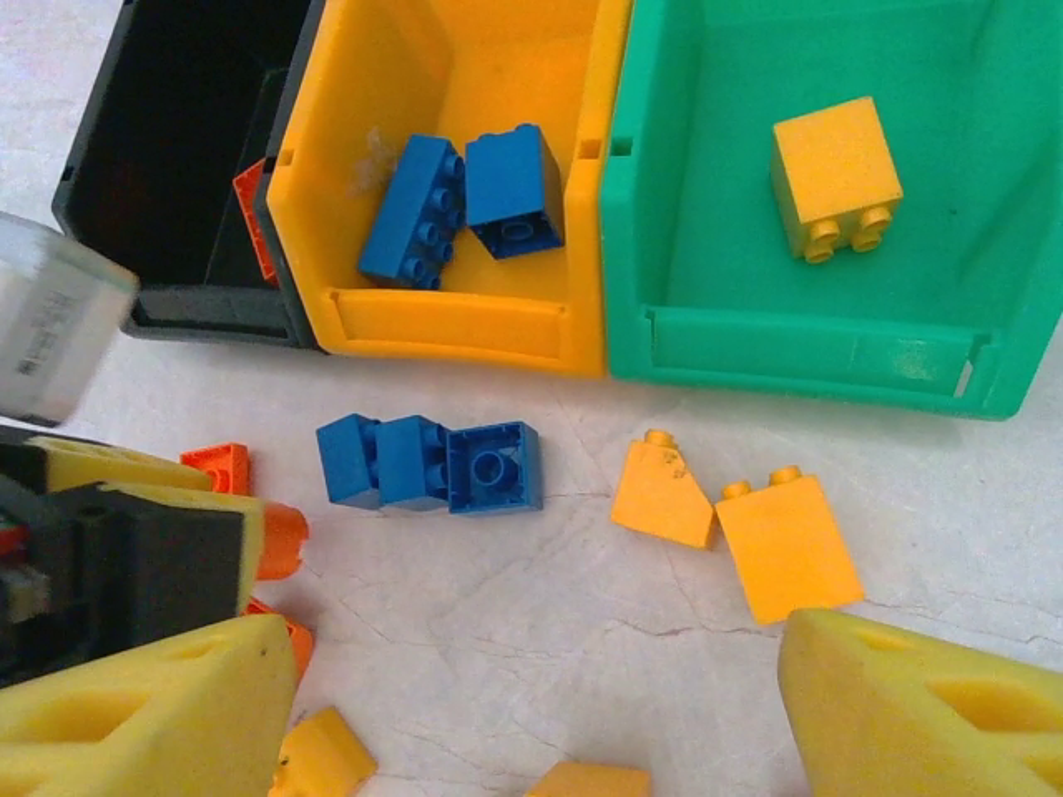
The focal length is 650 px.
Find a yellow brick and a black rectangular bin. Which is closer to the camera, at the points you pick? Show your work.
Yellow brick: pixel (836, 181), depth ~ 21.4 cm
Black rectangular bin: pixel (183, 112), depth ~ 32.2 cm
Comparison: 21.4 < 32.2
Closer: yellow brick
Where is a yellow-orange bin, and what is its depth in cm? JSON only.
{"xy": [462, 70], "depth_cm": 31.7}
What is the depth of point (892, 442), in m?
0.221
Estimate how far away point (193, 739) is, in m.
0.068
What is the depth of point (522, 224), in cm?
26.5
